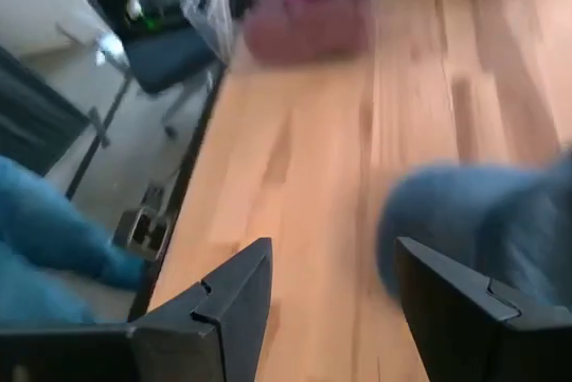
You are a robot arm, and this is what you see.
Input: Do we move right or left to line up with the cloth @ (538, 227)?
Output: right
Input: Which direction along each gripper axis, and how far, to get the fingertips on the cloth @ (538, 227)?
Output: 5.8 inches to the right, 1.9 inches down and 4.4 inches forward
